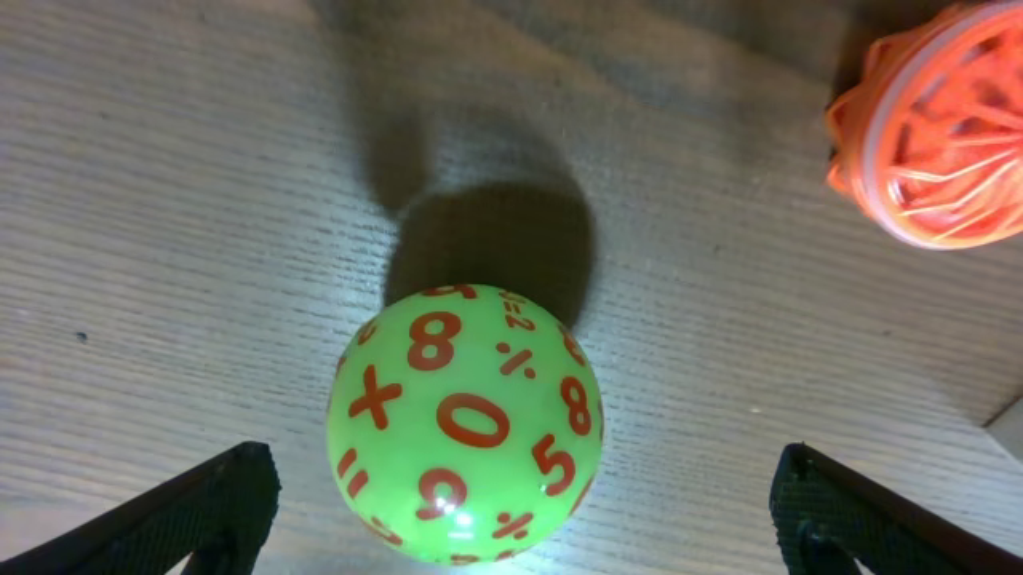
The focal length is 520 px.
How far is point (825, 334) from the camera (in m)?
0.158
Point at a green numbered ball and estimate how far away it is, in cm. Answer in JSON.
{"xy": [467, 412], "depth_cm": 9.8}
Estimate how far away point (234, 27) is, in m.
0.120
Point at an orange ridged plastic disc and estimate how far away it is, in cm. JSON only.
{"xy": [924, 125], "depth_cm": 10.6}
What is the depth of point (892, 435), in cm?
17.6
